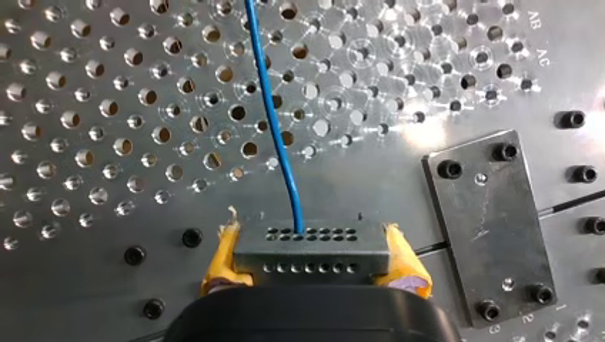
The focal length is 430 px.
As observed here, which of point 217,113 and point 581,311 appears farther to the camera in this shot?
point 581,311

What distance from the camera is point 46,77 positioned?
0.213m

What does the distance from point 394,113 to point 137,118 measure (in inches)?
5.21

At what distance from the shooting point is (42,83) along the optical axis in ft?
0.698

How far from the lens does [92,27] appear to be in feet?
0.694

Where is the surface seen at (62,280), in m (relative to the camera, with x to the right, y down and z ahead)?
(-0.126, 0.050, 0.224)

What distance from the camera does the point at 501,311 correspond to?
0.777ft

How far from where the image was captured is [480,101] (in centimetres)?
22.9

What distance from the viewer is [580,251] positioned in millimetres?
240

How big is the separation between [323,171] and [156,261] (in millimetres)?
100

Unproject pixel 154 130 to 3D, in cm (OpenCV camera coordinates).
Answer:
(-7.6, -2.7, 22.0)

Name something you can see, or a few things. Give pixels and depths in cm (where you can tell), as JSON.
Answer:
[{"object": "perforated metal worktop", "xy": [93, 284], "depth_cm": 22.5}, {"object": "dark rectangular multi-hole connector", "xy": [311, 255]}]

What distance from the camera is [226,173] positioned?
22.3 centimetres

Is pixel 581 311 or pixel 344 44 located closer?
pixel 344 44

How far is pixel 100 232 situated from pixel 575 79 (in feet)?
0.864

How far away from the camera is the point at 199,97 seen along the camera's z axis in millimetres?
219

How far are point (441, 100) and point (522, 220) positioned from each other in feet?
0.256
